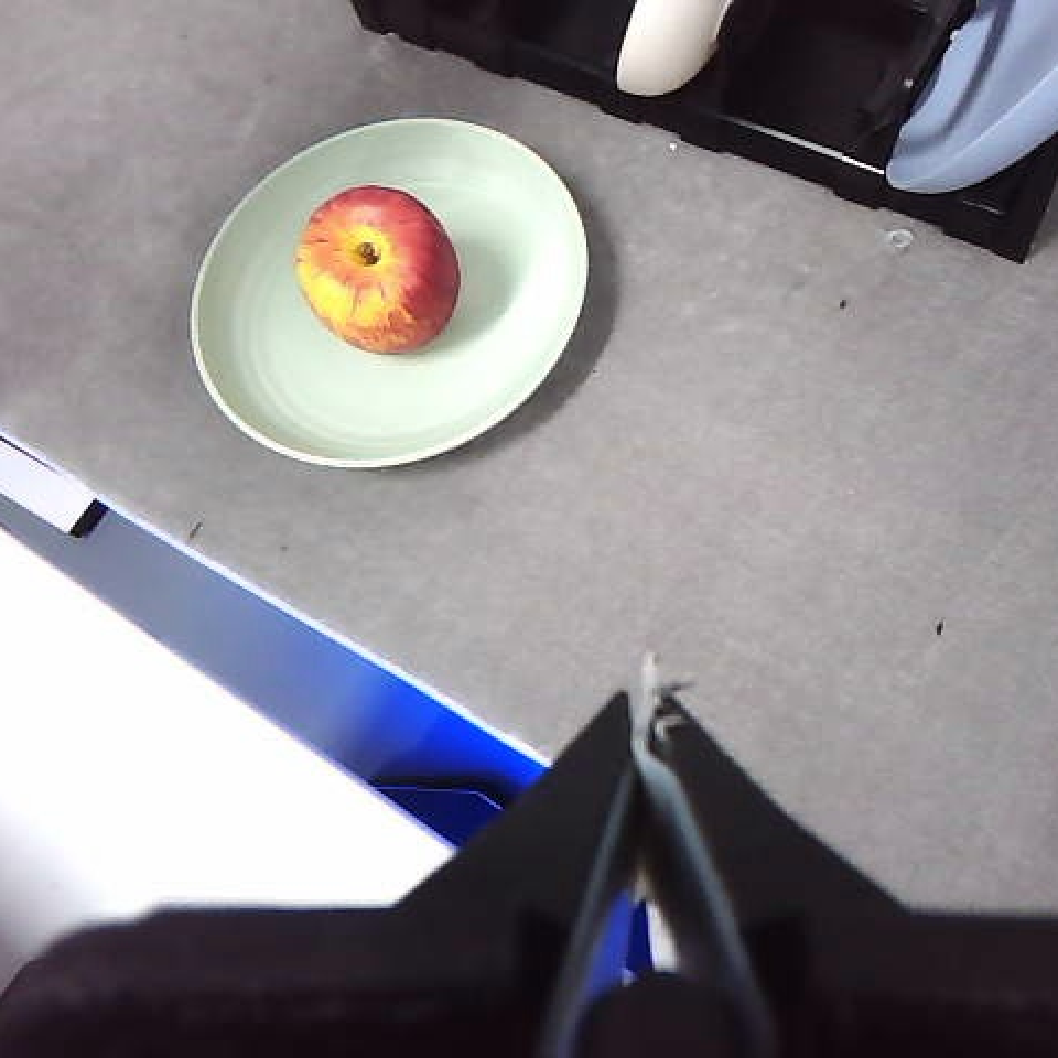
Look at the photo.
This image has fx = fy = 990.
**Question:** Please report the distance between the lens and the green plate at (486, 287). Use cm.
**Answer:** around 50.7 centimetres

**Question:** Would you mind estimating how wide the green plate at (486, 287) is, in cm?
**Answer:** around 19.5 centimetres

